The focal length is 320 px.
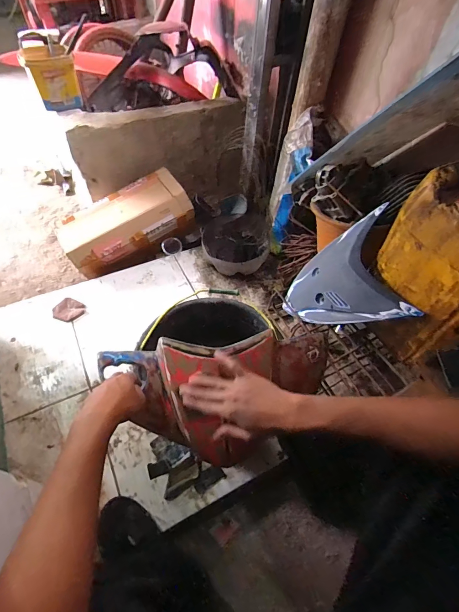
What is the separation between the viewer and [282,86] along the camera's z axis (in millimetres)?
1101

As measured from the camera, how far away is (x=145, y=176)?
49.83 inches

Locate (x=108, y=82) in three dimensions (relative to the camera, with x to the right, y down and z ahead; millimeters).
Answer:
(-459, -848, 1216)

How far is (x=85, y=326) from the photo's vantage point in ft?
3.41

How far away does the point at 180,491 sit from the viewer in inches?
30.51

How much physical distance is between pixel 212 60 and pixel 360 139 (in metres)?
0.84

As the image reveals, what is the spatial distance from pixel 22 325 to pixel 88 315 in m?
0.20

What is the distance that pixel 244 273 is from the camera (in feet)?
3.85

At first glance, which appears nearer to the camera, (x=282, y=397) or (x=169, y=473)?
(x=282, y=397)

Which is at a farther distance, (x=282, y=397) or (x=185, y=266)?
(x=185, y=266)

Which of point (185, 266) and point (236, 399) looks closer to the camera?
point (236, 399)

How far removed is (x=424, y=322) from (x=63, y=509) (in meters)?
0.67

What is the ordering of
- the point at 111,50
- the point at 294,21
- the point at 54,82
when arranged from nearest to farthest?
the point at 294,21
the point at 54,82
the point at 111,50

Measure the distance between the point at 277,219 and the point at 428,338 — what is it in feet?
2.18

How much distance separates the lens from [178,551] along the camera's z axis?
28.60 inches

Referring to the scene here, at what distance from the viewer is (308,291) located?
828mm

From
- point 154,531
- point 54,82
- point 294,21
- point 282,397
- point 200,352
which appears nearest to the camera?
point 282,397

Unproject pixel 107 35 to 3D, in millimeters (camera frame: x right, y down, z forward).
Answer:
(-653, -1449, 1715)

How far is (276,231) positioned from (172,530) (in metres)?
0.95

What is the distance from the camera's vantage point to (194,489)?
30.63 inches

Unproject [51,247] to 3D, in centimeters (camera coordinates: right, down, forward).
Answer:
(-78.4, -25.7, 140.8)

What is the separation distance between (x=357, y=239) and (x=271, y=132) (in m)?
0.74

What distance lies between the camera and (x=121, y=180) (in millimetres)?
1257
